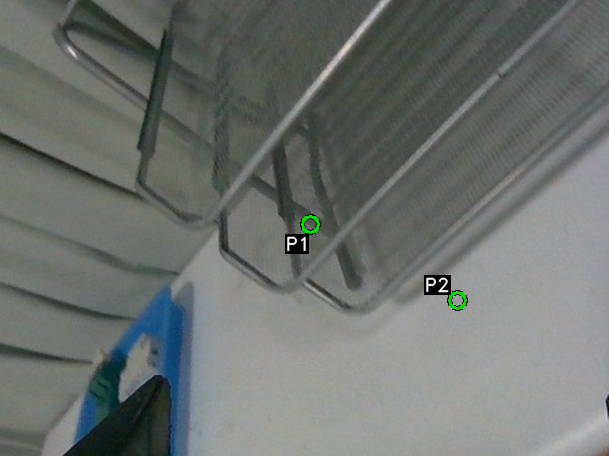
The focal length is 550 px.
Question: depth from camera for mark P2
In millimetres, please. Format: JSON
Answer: {"result_mm": 347}

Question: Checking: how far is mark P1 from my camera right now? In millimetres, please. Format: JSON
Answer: {"result_mm": 445}

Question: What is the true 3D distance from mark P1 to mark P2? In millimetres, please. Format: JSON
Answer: {"result_mm": 144}

